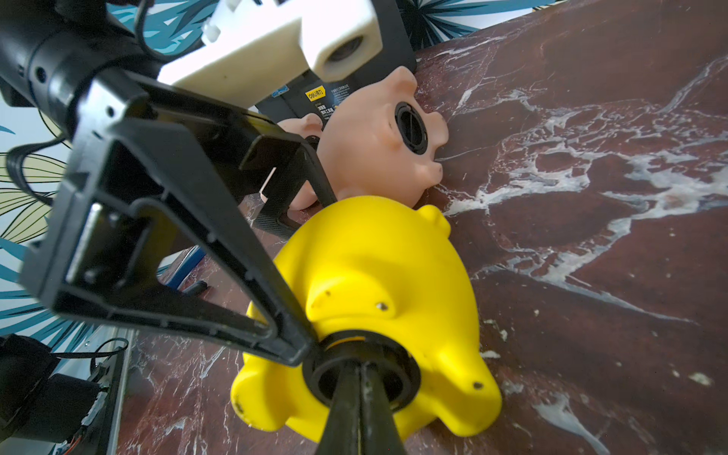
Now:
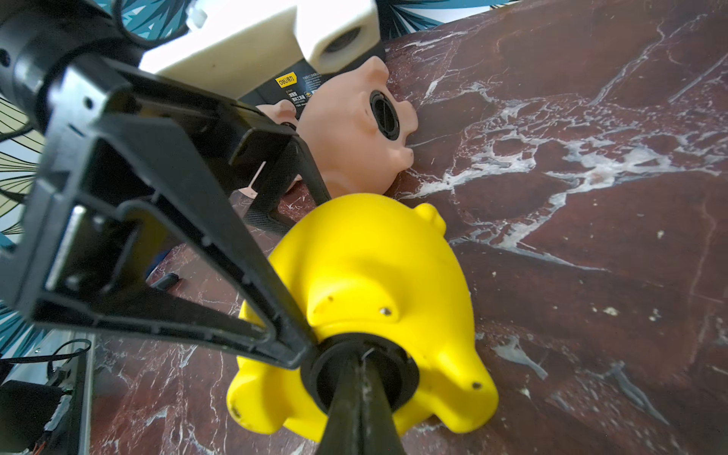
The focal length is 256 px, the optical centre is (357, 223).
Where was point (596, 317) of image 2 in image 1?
[678, 384]
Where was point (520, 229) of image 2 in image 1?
[569, 260]
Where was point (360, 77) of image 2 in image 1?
[385, 88]
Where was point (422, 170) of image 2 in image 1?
[452, 186]
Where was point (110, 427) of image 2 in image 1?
[135, 430]
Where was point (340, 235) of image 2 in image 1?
moved
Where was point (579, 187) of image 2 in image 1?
[648, 212]
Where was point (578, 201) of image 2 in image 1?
[648, 229]
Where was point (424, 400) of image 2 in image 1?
moved
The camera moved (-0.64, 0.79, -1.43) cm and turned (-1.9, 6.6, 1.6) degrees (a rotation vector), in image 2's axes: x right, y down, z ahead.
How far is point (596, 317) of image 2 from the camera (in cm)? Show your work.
Match in image 1: (678, 384)
Lens distortion: small, but non-square pixels can throw off triangulation
Depth by eye ~ 13.5 cm
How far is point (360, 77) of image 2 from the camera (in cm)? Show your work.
Match in image 1: (385, 88)
Lens distortion: small, but non-square pixels can throw off triangulation
Depth by eye ~ 21.7 cm
